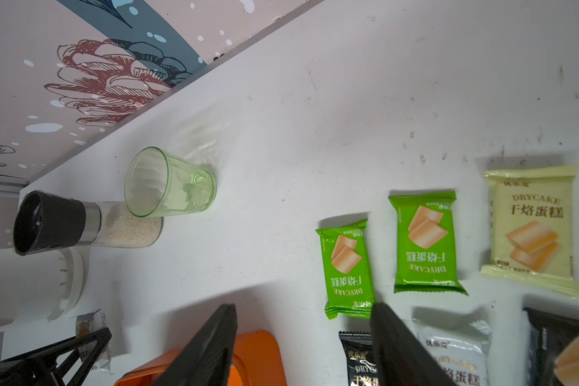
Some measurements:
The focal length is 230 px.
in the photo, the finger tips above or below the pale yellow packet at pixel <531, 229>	below
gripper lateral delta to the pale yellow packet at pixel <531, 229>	7 in right
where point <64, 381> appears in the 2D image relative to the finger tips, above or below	below
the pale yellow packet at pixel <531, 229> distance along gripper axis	3 in
